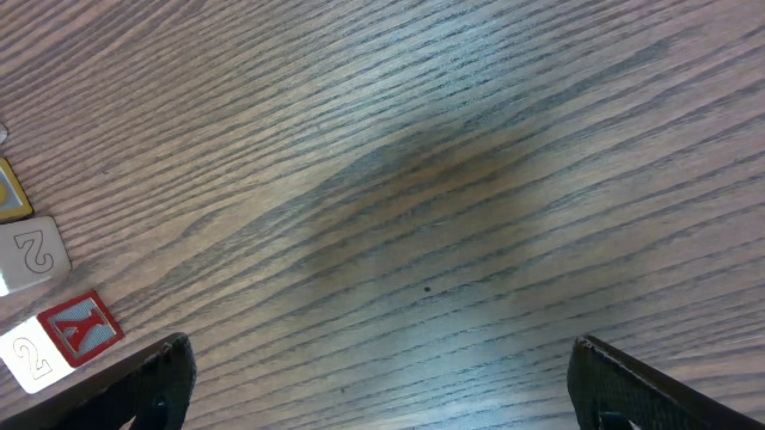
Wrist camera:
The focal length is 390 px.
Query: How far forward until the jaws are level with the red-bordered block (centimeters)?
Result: 7.0 cm.
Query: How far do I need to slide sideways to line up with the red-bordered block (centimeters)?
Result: Left by 14.2 cm.
